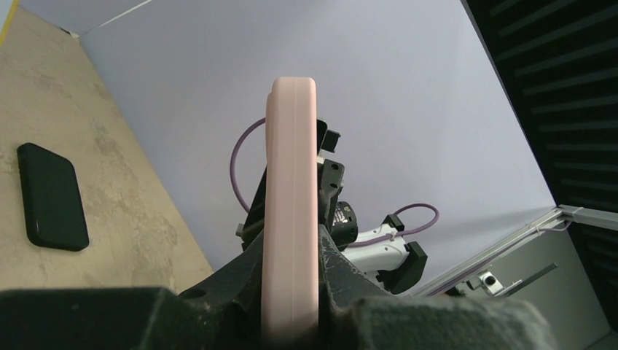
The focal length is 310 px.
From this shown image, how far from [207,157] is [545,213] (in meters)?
0.958

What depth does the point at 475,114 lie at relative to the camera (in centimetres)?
85.3

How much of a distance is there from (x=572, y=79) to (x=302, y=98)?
8.617 ft

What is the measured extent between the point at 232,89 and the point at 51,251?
21.60 inches

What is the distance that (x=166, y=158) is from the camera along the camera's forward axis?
80.4 cm

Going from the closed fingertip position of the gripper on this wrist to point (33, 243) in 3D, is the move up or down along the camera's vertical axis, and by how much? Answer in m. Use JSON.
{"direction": "down", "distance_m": 0.050}

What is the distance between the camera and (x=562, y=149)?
234.7cm

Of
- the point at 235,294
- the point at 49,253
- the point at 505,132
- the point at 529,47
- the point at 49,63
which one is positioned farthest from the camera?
the point at 529,47

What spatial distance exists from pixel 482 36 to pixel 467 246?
2193mm

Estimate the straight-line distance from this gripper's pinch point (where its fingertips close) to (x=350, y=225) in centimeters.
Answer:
24.1

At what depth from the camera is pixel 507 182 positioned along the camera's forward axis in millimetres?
874

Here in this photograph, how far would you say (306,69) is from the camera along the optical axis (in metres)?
0.817

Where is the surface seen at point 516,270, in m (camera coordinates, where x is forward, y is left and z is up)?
(2.655, -1.736, -0.793)

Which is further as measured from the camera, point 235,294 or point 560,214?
point 560,214

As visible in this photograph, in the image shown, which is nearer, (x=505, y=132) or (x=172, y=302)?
(x=172, y=302)

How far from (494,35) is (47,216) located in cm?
280.6

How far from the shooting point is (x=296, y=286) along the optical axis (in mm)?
65

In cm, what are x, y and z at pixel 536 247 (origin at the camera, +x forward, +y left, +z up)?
(265.8, -191.5, -59.5)

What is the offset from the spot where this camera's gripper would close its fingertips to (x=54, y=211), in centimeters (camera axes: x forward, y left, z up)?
(24.1, 31.8, -1.7)

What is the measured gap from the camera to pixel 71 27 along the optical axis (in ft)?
2.403

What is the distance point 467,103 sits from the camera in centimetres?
85.0

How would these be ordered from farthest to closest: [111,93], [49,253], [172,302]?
1. [111,93]
2. [49,253]
3. [172,302]

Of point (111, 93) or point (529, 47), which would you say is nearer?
point (111, 93)

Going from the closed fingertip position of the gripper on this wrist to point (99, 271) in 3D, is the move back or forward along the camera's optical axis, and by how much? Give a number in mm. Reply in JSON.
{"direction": "forward", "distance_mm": 278}

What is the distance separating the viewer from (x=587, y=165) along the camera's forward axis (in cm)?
223.1

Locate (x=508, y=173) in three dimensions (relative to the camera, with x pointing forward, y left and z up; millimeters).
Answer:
(872, -547, 12)

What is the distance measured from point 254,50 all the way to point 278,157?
0.814m
